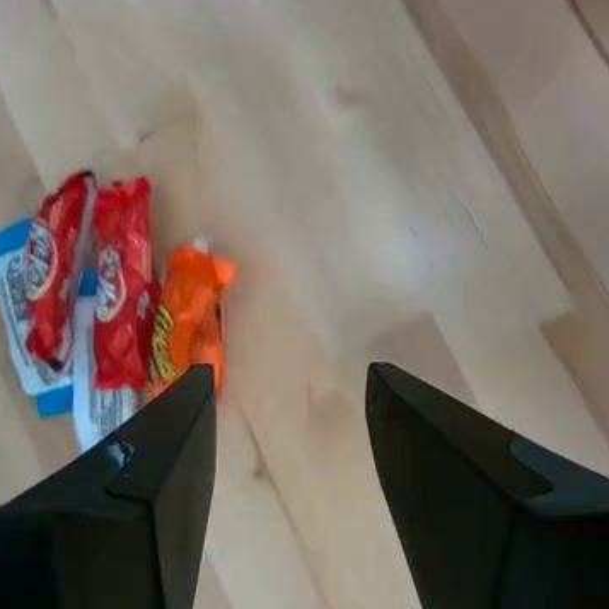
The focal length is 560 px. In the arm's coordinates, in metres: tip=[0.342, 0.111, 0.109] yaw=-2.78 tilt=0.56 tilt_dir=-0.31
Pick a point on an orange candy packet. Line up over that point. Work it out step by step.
Orange candy packet: at (190, 343)
Spot straight below the gripper: (413, 342)
Gap right in the picture: about -0.082 m
Gap up in the picture: about -0.002 m
Picture right, in the arm's axes = (cos(yaw), sin(yaw)) = (cos(-2.78), sin(-2.78)) = (-0.935, -0.354)
Picture up, in the arm's axes = (-sin(yaw), cos(yaw)) = (0.354, -0.935)
Move = gap right * picture right + gap up * picture up = -0.082 * (-0.935, -0.354) + (-0.002) * (0.354, -0.935) = (0.076, 0.031) m
Target = tip + move = (0.342, 0.111) + (0.076, 0.031) = (0.418, 0.142) m
Distance to move = sqrt(0.076^2 + 0.031^2) = 0.082 m
Already lined up (within 0.02 m)? 0.082 >= 0.02, so no
